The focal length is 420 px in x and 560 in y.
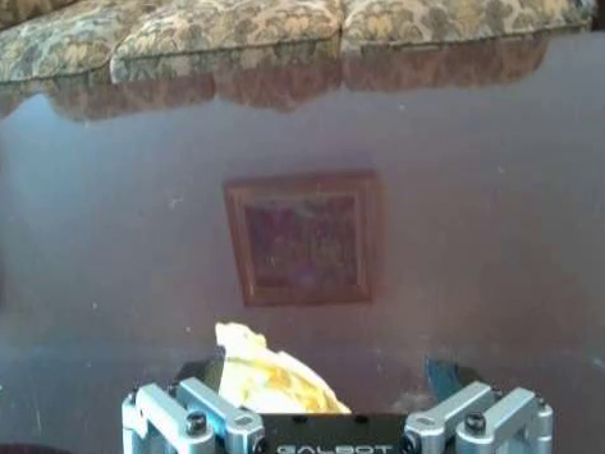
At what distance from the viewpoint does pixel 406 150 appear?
0.416 meters

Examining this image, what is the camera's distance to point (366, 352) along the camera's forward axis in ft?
0.835

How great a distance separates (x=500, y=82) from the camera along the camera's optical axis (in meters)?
0.501

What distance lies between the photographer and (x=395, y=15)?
3.080 feet

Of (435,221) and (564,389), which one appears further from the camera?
(435,221)

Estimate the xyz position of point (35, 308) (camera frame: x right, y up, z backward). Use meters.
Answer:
(-0.205, -0.047, -0.315)

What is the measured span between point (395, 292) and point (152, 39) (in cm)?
92.6

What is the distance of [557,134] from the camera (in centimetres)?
40.5

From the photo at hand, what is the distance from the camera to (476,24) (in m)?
0.901

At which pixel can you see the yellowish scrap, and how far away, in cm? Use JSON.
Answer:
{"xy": [264, 379], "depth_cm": 23.2}

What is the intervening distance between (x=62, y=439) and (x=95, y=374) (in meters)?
0.037

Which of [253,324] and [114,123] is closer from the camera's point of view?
[253,324]

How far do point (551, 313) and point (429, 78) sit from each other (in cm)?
32.6

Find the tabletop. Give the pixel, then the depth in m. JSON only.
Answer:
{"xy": [500, 211], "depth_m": 0.334}

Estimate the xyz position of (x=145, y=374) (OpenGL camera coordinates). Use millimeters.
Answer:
(-99, -69, -259)

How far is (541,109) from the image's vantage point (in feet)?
1.455

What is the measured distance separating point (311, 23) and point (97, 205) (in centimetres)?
68.0

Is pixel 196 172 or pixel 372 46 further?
pixel 372 46

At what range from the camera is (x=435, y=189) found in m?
0.365
